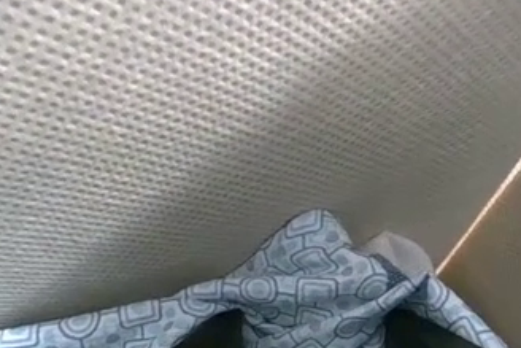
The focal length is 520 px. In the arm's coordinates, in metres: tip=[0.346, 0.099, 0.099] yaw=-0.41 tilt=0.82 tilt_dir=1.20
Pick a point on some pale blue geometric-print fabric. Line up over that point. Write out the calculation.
Pale blue geometric-print fabric: at (297, 312)
Where the gripper would land: (318, 328)
Error right in the image ≈ -0.004 m
Error up in the image ≈ 0.000 m
Image right, in the arm's axes = (cos(yaw), sin(yaw)) = (cos(-0.41), sin(-0.41)) = (0.917, -0.399)
Image up, in the arm's axes = (-sin(yaw), cos(yaw)) = (0.399, 0.917)
Move = error right × image right + error up × image up = -0.004 × (0.917, -0.399) + 0.000 × (0.399, 0.917) = (-0.004, 0.002) m
Target = tip + move = (0.346, 0.099) + (-0.004, 0.002) = (0.342, 0.101) m
Distance to move = √((-0.004)² + 0.002²) = 0.004 m
Lined up to begin with (within 0.02 m)? 0.004 < 0.02, so yes
